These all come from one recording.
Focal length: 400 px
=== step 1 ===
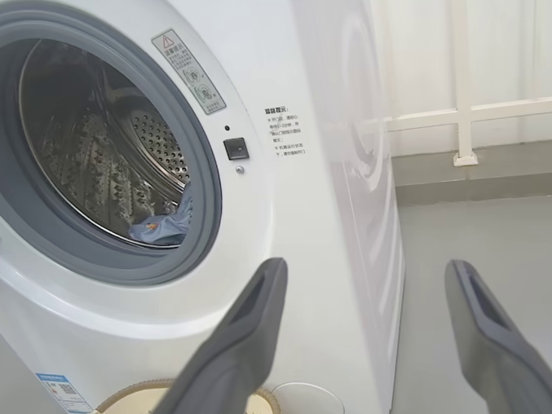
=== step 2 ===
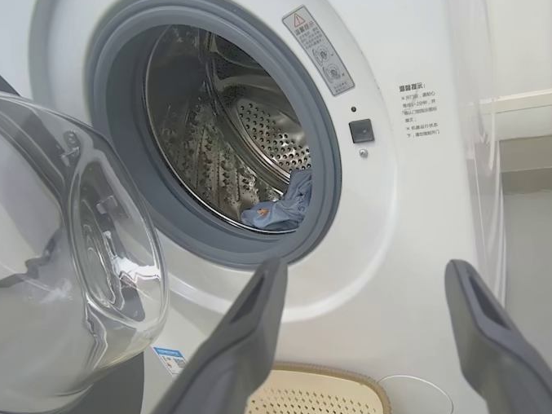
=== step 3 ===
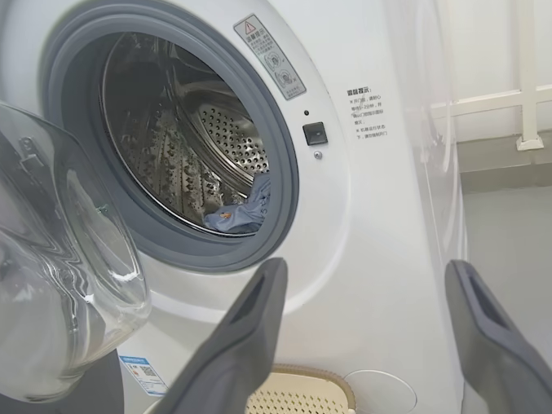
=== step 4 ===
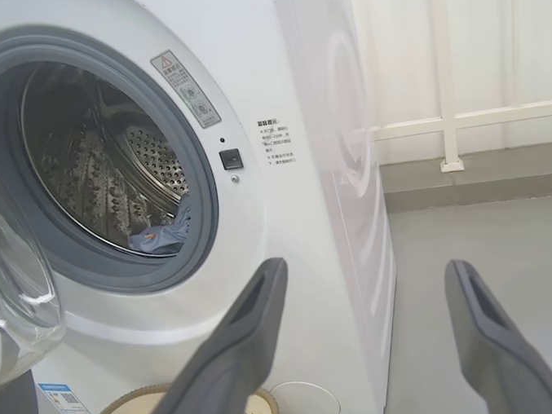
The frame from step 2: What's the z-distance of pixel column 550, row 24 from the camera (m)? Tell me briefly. Looks like 0.850 meters.
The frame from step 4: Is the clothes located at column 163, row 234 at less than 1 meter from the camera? Yes.
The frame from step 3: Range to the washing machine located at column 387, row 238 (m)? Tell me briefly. That's 0.399 meters.
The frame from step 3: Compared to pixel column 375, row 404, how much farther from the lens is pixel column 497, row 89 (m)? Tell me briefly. Just about 0.451 meters.
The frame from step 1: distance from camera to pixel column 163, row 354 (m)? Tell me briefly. The depth is 0.585 meters.
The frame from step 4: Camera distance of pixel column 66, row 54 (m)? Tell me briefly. The camera is 0.436 meters from pixel column 66, row 54.
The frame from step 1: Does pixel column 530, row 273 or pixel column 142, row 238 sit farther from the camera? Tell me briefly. Pixel column 530, row 273, by depth.
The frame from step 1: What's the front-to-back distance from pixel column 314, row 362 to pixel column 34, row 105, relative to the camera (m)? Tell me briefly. Around 0.092 meters, I think.
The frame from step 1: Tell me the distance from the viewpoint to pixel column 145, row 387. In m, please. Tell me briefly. Roughly 0.610 meters.
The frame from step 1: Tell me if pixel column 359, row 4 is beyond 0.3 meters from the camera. Yes.
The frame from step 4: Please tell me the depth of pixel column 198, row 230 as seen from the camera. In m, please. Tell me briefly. The camera is 0.497 meters from pixel column 198, row 230.
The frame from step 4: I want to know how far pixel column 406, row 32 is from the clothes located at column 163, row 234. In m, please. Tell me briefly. Best guess: 0.833 meters.
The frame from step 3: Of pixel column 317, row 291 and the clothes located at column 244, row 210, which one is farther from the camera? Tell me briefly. It would be the clothes located at column 244, row 210.
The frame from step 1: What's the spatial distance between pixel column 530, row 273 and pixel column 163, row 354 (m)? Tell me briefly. Roughly 0.696 meters.
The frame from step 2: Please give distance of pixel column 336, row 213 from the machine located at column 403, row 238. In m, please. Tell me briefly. Close to 0.084 meters.
